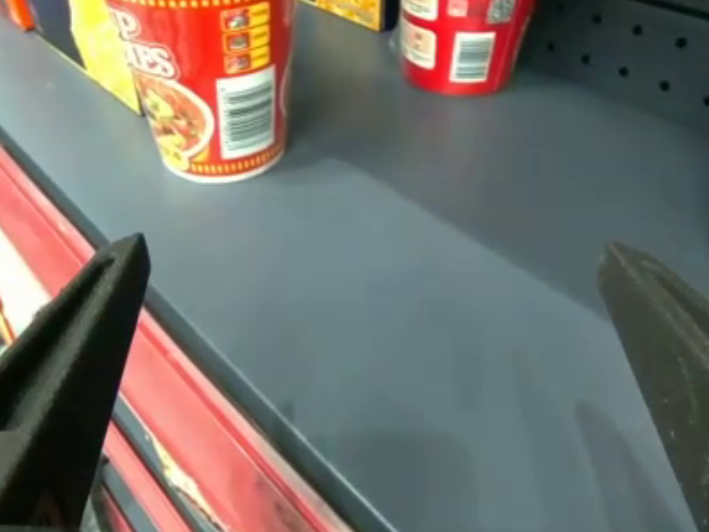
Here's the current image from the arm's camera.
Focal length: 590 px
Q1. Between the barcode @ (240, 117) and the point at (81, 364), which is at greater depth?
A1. barcode @ (240, 117)

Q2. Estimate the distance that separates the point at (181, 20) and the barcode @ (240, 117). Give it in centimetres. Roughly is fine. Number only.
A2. 5

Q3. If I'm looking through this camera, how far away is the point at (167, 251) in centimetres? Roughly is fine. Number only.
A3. 23

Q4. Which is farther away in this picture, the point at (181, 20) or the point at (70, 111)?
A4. point at (70, 111)

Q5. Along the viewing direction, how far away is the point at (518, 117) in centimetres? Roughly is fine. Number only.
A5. 30

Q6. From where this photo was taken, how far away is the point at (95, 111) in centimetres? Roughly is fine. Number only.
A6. 31

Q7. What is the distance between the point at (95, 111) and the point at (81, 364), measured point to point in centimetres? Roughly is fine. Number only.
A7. 27

